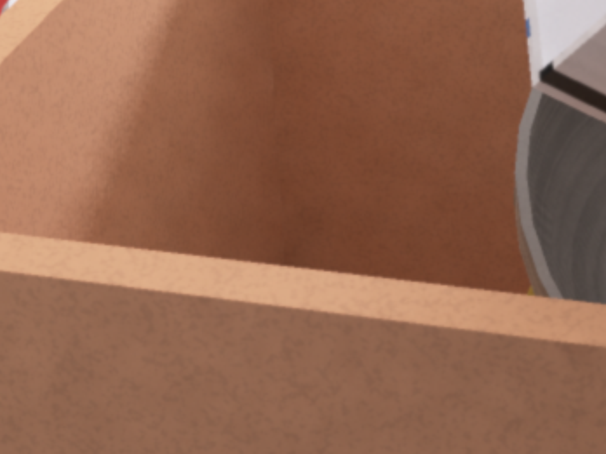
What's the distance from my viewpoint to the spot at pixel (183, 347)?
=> 24.8 centimeters.
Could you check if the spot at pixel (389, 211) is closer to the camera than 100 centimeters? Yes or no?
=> Yes.
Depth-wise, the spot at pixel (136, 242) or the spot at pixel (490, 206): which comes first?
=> The spot at pixel (136, 242).
